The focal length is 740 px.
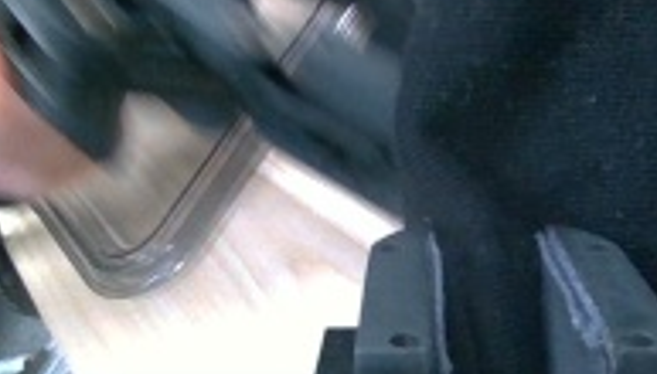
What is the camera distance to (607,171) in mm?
93

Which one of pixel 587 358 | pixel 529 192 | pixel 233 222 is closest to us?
pixel 587 358

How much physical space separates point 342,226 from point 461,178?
8.8 centimetres

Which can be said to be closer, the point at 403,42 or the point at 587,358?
the point at 587,358

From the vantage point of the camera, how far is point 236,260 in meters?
0.20

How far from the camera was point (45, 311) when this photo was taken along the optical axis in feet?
0.82

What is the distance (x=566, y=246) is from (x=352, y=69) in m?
0.05

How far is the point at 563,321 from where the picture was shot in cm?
7.9

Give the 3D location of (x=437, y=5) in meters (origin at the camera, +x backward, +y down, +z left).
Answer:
(-0.101, -0.024, -0.015)

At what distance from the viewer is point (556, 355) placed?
8.2 cm

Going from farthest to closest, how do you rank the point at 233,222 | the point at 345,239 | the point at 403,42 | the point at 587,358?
1. the point at 233,222
2. the point at 345,239
3. the point at 403,42
4. the point at 587,358

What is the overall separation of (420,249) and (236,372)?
10.7cm

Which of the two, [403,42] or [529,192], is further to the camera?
[403,42]

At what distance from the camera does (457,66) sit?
0.353 ft

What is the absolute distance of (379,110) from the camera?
0.11 metres

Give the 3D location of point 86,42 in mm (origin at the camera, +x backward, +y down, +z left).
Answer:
(-112, -20, 34)

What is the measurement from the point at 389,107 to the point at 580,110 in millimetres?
28

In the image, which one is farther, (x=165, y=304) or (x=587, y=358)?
(x=165, y=304)

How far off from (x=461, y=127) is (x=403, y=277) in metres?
0.03

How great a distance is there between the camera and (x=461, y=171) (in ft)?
0.31

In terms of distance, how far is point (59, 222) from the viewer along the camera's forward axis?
25.5 centimetres

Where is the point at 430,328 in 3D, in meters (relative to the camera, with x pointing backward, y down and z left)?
(-0.073, 0.014, -0.010)

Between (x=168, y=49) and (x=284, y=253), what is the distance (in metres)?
0.08
